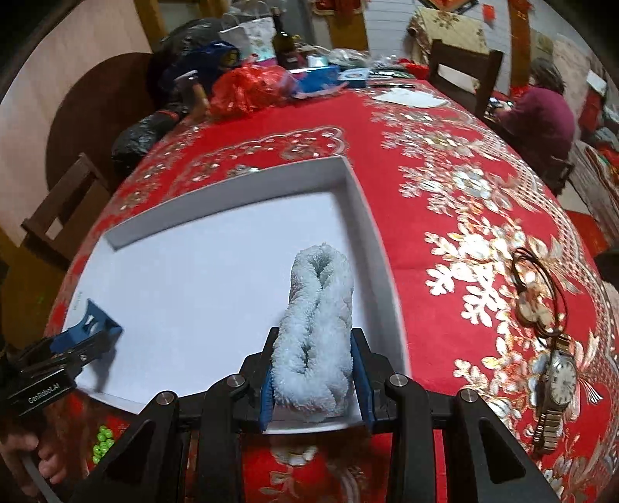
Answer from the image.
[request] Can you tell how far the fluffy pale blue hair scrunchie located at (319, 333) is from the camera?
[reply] About 98 mm from the camera.
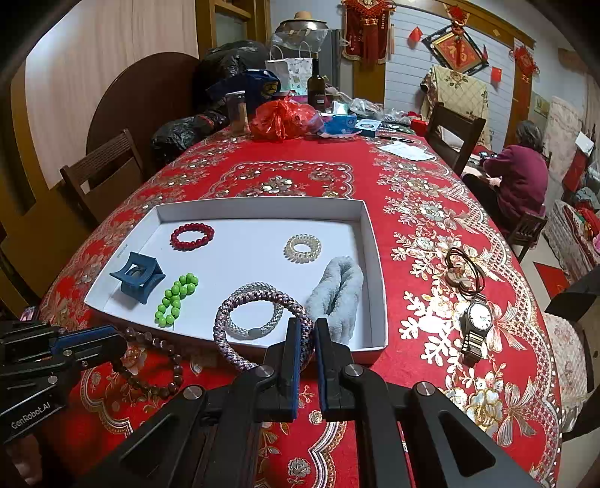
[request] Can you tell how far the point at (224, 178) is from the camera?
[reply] About 458 mm from the camera.
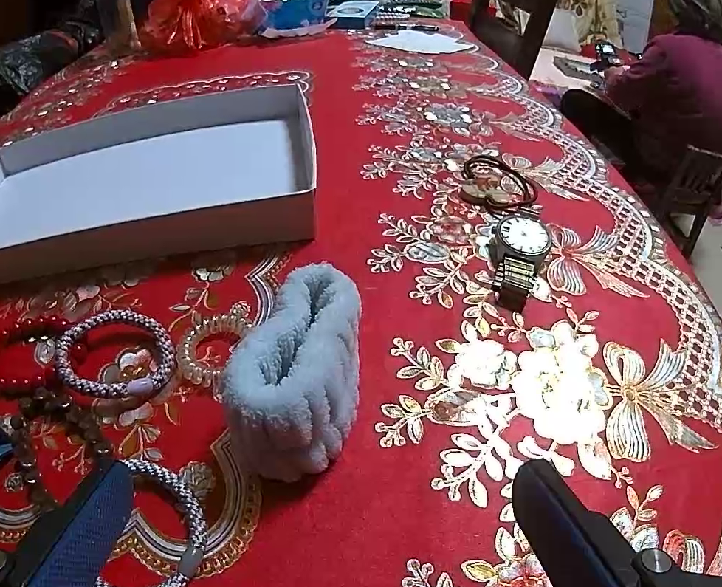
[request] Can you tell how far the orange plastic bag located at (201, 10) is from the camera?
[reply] About 659 mm from the camera.
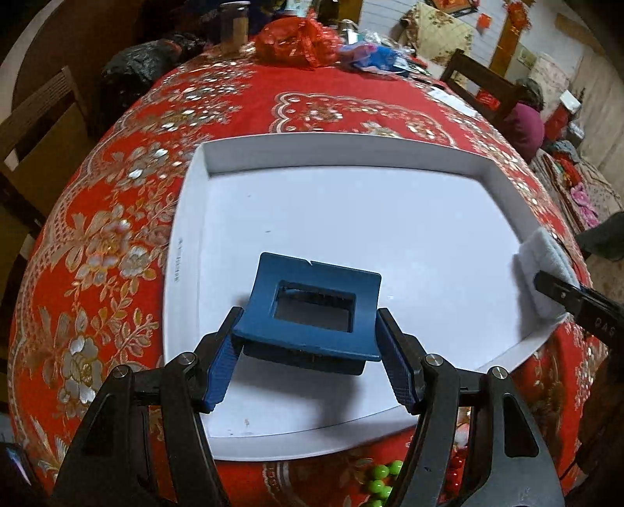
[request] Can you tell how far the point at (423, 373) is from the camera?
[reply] About 70 mm from the camera.
